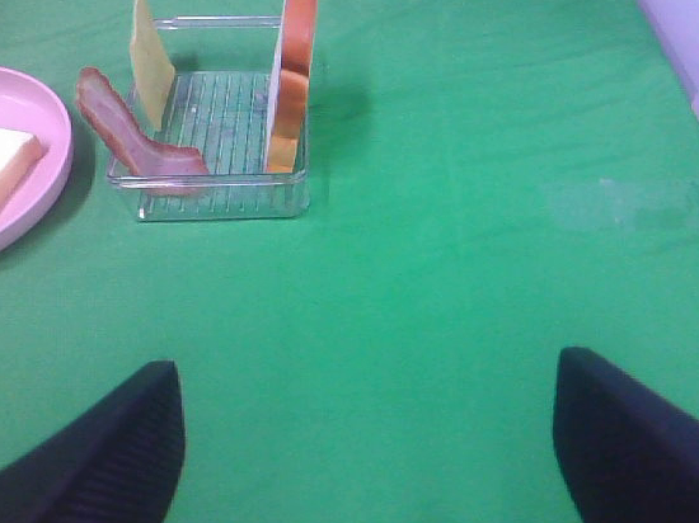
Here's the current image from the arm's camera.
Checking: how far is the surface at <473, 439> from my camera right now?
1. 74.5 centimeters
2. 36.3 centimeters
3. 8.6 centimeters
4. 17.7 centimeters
2.
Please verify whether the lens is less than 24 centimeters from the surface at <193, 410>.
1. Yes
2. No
2.
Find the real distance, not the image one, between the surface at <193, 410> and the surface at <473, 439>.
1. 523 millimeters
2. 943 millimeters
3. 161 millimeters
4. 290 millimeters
3.
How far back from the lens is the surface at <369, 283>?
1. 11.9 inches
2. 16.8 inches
2.
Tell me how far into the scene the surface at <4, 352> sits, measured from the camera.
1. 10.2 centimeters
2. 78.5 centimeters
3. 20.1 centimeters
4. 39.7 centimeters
4.
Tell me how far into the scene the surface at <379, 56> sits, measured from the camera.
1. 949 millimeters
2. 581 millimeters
2.
